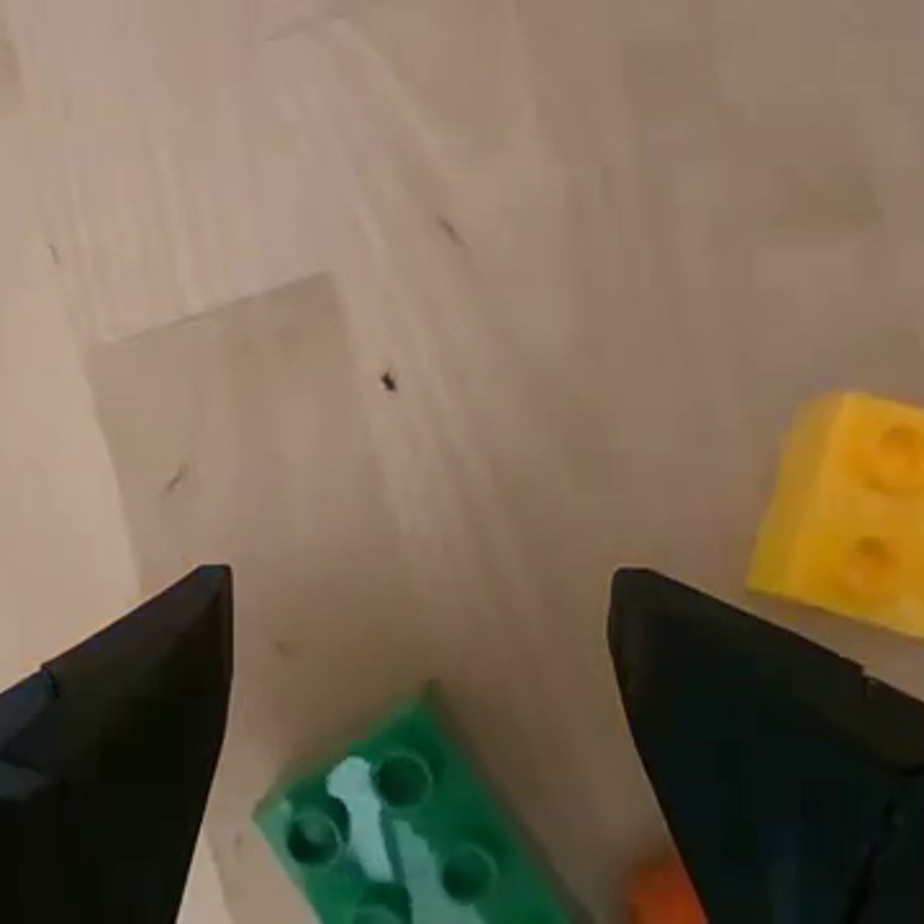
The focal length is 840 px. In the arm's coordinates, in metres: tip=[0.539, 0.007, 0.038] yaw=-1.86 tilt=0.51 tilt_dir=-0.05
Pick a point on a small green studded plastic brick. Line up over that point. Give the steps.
Small green studded plastic brick: at (411, 827)
Where the gripper would land: (438, 609)
Error right in the image ≈ -0.003 m
Error up in the image ≈ -0.031 m
Image right, in the arm's axes = (cos(yaw), sin(yaw)) = (cos(-1.86), sin(-1.86)) = (-0.285, -0.958)
Image up, in the arm's axes = (-sin(yaw), cos(yaw)) = (0.958, -0.285)
Move = error right × image right + error up × image up = -0.003 × (-0.285, -0.958) + (-0.031) × (0.958, -0.285) = (-0.029, 0.012) m
Goal = tip + move = (0.539, 0.007) + (-0.029, 0.012) = (0.510, 0.019) m
Distance to move = √((-0.029)² + 0.012²) = 0.031 m
Lined up before moving (within 0.02 m)? 0.031 ≥ 0.02, so no
